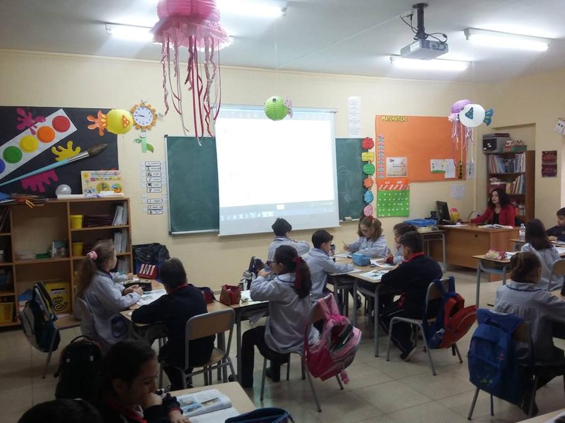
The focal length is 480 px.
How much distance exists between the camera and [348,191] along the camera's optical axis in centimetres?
734

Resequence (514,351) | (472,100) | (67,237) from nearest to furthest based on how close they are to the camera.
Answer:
(514,351), (67,237), (472,100)

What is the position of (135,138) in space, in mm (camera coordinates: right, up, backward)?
(-1819, 908, -5906)

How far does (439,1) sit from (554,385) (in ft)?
10.9

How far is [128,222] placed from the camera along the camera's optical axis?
5.62 meters

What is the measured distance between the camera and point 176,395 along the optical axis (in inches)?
82.7

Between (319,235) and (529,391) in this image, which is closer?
(529,391)

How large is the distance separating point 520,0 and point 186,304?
3.90 meters

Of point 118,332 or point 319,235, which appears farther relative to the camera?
point 319,235

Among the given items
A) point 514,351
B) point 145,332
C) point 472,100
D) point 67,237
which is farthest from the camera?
point 472,100

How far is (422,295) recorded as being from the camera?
157 inches

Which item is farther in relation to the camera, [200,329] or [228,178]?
[228,178]

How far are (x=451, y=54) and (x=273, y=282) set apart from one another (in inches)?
176

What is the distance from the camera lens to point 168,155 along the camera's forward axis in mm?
6074

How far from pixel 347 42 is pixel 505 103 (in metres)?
4.09

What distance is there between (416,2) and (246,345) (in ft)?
10.8

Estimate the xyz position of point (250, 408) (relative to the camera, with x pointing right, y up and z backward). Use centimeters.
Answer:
(-13, -82, -199)

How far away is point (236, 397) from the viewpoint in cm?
209

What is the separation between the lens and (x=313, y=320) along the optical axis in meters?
3.33

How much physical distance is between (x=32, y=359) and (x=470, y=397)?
12.5 feet

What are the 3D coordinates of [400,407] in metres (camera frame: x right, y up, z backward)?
(0.82, -1.36, -3.31)

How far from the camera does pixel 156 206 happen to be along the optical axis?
6.07 m

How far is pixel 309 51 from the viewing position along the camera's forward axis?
19.0 feet
